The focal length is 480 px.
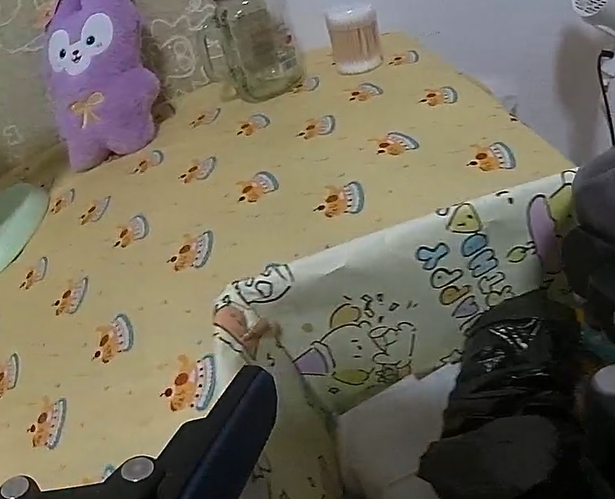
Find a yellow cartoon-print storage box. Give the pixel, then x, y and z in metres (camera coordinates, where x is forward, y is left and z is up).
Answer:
(400, 267), at (0.161, -0.032, -0.006)

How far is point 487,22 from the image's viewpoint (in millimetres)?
609

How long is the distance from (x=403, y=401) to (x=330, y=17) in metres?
0.43

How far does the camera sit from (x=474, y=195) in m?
0.31

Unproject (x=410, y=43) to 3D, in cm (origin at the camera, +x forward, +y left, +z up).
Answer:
(54.1, -11.6, 25.3)

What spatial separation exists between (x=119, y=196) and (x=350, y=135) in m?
0.23

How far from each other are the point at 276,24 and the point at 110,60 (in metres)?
0.19

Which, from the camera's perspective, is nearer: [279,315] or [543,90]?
[279,315]

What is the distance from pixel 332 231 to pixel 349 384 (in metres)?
0.14

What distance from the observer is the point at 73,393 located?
0.935 feet

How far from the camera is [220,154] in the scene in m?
0.45

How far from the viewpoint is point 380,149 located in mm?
379

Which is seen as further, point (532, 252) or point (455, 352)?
point (455, 352)

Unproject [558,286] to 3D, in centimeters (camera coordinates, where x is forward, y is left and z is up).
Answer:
(17.8, -10.3, -1.6)

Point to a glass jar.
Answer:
(257, 34)

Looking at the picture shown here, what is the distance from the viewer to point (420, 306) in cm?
17.2

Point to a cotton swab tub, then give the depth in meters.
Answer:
[353, 38], 0.486 meters

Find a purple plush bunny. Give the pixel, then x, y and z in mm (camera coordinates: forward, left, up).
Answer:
(97, 65), at (464, 242, 193)

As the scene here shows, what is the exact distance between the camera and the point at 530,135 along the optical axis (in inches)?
13.51

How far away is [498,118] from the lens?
37.2cm

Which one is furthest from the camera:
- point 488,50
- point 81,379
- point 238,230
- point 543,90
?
point 543,90
